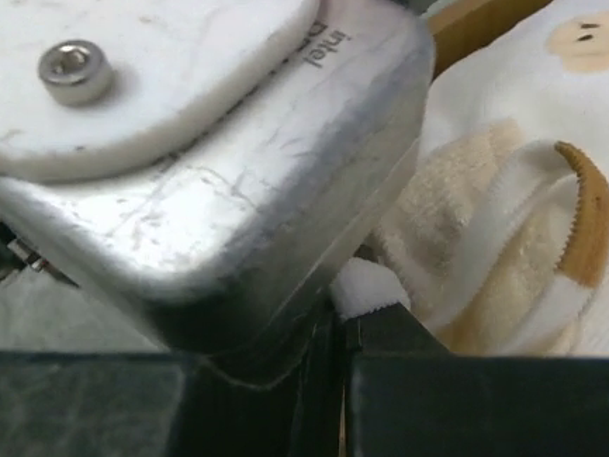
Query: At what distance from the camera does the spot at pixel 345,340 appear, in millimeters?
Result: 87 mm.
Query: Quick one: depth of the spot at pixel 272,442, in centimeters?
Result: 5.4 cm.
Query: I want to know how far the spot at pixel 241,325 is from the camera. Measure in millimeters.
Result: 53 mm.
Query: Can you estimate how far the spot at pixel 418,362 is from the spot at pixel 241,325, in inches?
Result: 0.9 in.
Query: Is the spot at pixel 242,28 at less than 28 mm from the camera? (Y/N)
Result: N.
